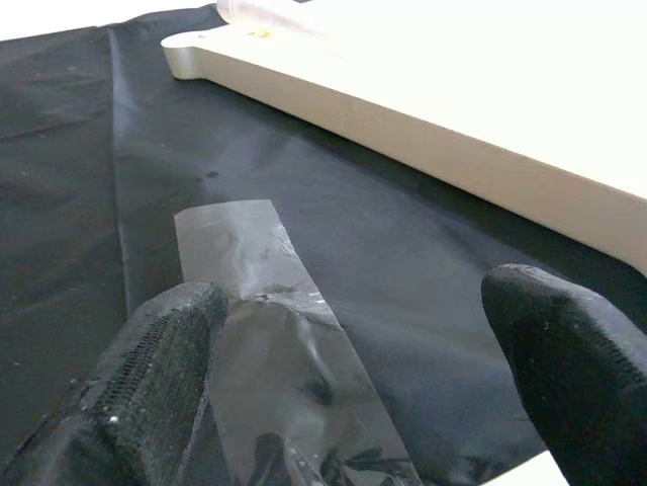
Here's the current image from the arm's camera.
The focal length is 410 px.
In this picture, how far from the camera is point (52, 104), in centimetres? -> 39.1 cm
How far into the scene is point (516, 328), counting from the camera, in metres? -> 0.087 m
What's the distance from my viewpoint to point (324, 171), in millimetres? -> 263 mm
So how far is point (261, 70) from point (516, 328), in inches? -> 11.7 in
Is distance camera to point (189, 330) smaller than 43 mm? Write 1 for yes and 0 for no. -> 0
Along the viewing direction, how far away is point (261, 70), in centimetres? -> 32.4 cm
